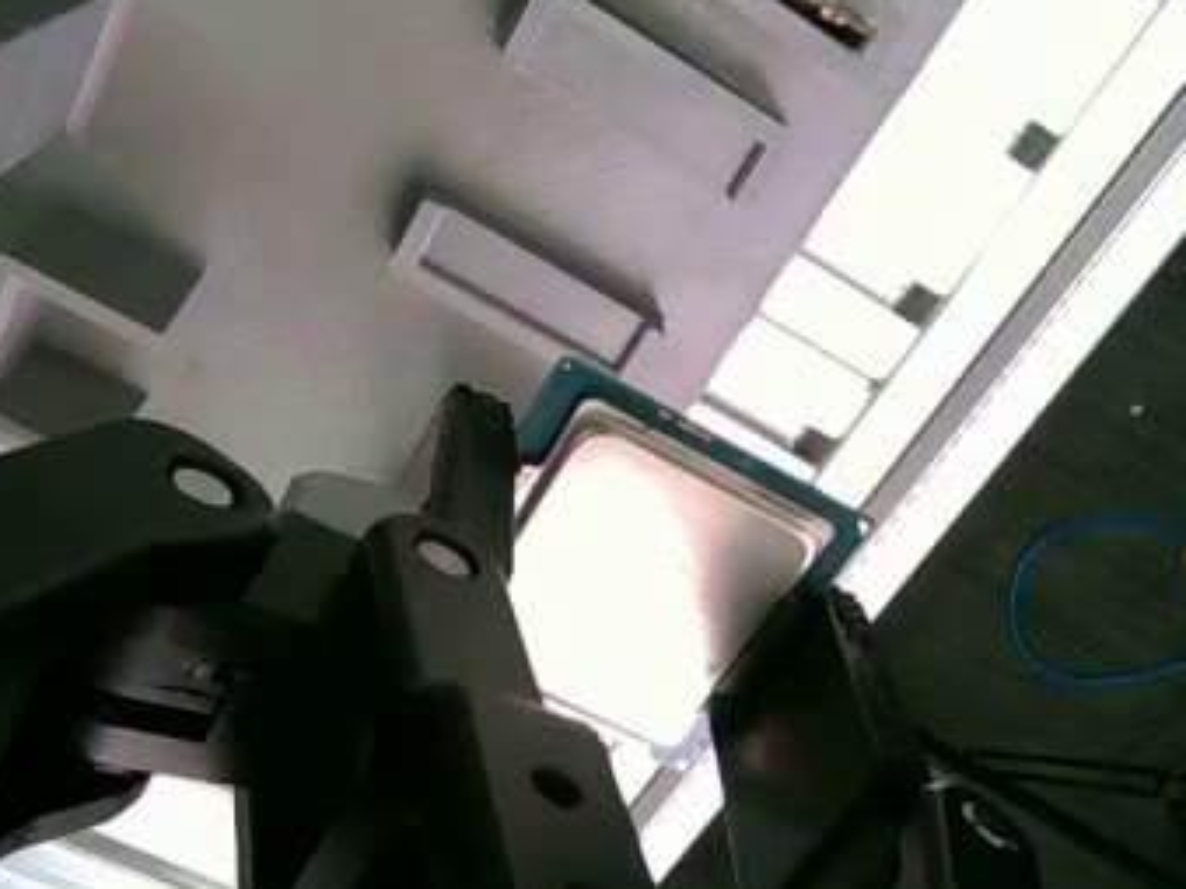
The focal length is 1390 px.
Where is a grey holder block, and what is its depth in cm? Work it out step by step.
Pixel: (568, 43)
Edge pixels: (522, 14), (760, 161)
Apparent size = √((760 - 522)² + (161 - 14)²) = 280 px
Actual size ≈ 5.5 cm
Depth = focal length · actual size / apparent size = 1390 · 5.5 / 280 = 27.3 cm
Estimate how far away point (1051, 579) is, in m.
1.316
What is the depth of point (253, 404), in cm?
31.4
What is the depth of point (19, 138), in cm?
24.4
